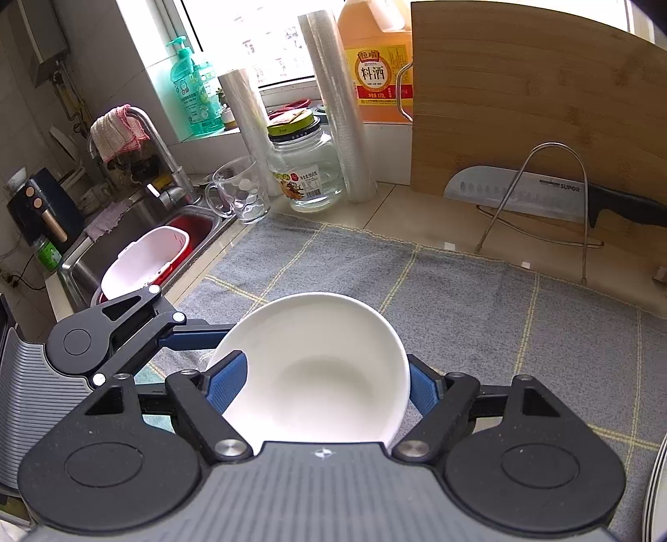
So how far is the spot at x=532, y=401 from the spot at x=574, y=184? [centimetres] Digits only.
28.3
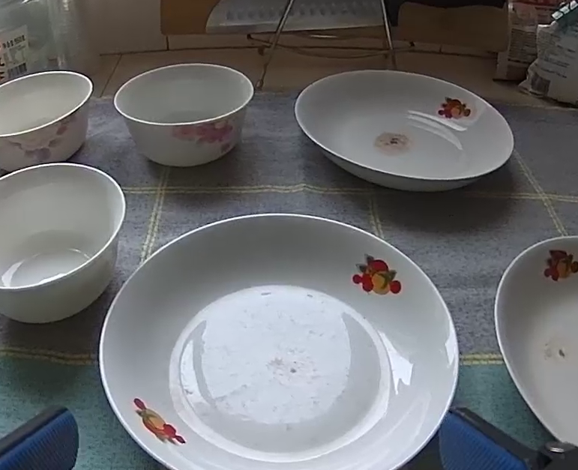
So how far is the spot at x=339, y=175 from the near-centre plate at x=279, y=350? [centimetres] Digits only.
17.6
